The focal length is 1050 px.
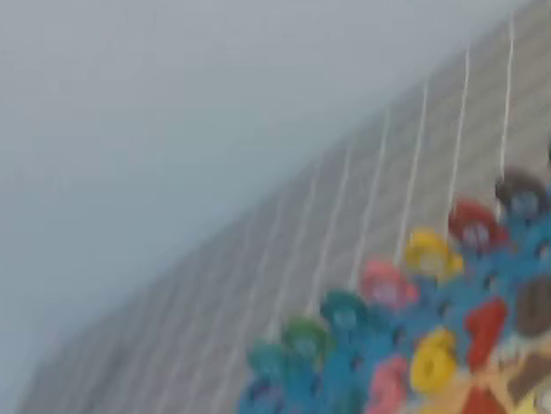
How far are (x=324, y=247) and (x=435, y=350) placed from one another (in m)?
0.254

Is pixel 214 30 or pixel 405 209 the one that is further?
pixel 214 30

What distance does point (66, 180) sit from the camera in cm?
102.9

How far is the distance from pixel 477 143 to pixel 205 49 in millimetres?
277

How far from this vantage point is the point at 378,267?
0.665 meters

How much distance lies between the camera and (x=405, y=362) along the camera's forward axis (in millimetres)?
605

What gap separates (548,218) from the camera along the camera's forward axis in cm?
57.3

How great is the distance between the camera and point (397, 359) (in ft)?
2.015

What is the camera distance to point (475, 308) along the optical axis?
0.580 meters

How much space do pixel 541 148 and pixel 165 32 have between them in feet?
1.212

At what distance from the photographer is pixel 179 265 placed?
1.103 metres

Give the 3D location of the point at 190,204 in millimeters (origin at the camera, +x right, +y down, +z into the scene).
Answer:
(-82, -3, 1026)

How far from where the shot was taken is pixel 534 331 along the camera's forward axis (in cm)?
51.8

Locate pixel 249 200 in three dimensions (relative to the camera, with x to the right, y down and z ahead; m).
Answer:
(-0.025, -0.006, 0.999)

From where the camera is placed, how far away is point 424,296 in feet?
2.086

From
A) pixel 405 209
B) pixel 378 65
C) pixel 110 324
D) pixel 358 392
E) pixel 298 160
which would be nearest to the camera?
pixel 358 392

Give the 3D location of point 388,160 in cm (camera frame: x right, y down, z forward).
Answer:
(8.9, -3.6, 82.7)

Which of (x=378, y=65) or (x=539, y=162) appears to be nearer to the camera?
(x=539, y=162)

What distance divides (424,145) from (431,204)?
0.275ft

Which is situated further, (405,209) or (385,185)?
(385,185)

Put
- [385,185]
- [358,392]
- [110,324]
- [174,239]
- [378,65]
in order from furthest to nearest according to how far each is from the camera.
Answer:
1. [110,324]
2. [174,239]
3. [378,65]
4. [385,185]
5. [358,392]

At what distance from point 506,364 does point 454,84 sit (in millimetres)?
336

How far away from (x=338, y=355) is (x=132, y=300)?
1.694ft
